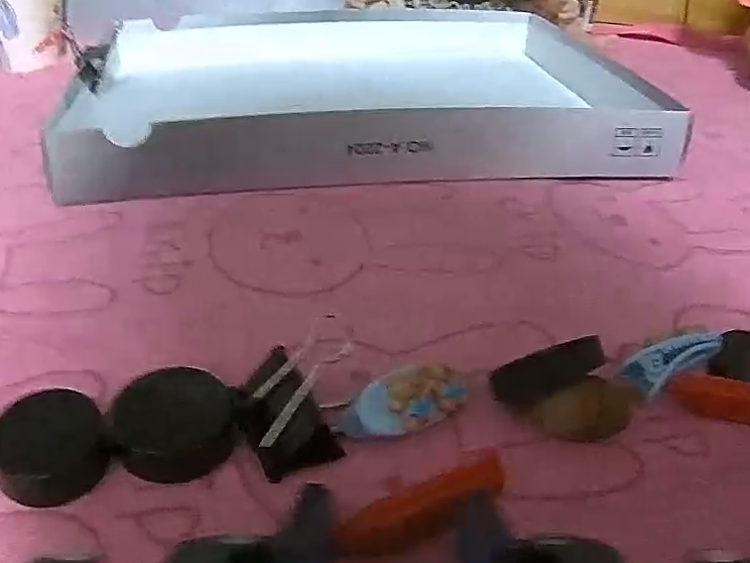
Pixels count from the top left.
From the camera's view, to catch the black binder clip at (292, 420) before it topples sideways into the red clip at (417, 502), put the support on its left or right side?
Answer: Right.
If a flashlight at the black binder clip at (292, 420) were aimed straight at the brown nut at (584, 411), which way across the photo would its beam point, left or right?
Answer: Right.
